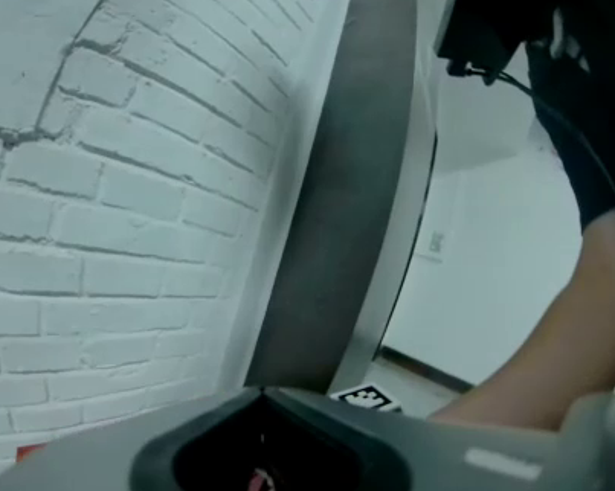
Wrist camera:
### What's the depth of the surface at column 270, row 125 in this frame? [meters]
approximately 0.447 meters

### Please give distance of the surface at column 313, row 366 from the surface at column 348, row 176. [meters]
approximately 0.394 meters

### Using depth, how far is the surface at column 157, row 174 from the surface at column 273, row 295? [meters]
approximately 0.344 meters

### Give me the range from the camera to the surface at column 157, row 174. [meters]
approximately 0.282 meters

